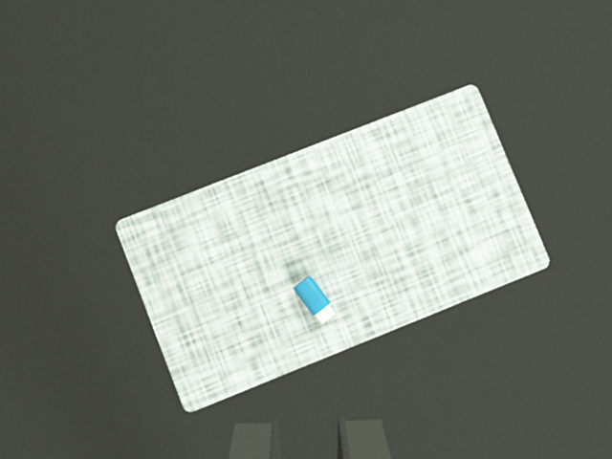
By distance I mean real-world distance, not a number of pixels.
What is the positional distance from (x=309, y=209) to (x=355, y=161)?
7.4 cm

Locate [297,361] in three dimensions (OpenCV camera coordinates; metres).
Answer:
(-0.009, 0.142, 0.433)

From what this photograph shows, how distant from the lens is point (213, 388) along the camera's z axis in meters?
0.430

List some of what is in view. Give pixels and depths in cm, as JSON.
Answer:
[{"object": "plug", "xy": [314, 298], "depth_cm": 42.0}]

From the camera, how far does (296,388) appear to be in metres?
0.432

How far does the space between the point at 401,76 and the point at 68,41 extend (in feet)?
1.213

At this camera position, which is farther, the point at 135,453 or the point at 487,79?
the point at 487,79

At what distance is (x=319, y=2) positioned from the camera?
453mm

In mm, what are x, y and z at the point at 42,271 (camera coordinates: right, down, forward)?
(-282, 45, 433)

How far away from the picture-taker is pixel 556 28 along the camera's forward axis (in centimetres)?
45.8

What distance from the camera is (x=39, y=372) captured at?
1.403 feet

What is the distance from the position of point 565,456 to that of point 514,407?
7.5 cm

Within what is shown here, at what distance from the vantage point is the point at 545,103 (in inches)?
17.84

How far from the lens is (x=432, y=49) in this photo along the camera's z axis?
1.488 ft

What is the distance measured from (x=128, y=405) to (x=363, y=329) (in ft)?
0.861

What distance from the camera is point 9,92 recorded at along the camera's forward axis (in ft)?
1.447
